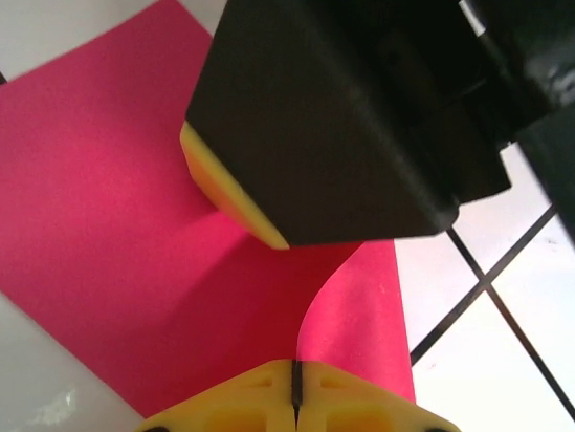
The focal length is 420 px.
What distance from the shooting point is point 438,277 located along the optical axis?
14.8 cm

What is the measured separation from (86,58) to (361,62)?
92 millimetres

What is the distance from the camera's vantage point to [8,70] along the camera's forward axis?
4.56 inches

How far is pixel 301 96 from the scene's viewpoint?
0.237 feet

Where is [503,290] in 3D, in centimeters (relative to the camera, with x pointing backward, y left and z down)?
(-15.7, -8.3, 2.9)

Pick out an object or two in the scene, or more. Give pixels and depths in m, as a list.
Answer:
- paper (106, 187): 0.117 m

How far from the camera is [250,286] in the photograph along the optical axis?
4.90 inches

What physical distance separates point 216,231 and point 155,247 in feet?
0.060

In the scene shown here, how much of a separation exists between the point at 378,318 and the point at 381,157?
5.6 centimetres

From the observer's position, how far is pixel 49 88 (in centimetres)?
11.8

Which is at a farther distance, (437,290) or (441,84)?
(437,290)

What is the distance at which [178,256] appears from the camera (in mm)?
119

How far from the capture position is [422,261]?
148 mm

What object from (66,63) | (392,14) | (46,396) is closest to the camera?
(392,14)

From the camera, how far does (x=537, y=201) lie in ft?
0.573

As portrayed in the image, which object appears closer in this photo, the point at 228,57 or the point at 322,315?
the point at 228,57

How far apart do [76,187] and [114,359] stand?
0.157 feet

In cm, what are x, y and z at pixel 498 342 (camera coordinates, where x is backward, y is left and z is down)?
(-15.1, -7.8, 4.7)
